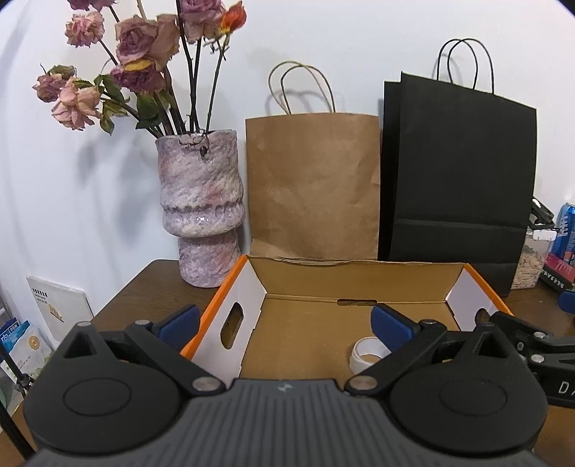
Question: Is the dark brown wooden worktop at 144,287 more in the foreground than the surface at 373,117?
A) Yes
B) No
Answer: B

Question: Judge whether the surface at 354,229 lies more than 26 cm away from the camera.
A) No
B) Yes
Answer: B

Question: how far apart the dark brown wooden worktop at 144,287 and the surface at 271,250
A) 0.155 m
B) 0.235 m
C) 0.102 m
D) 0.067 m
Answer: B

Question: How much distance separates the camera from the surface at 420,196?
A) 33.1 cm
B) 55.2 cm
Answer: A

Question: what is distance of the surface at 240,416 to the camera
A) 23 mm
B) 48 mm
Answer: B

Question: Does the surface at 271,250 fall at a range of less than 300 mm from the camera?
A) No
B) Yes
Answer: A

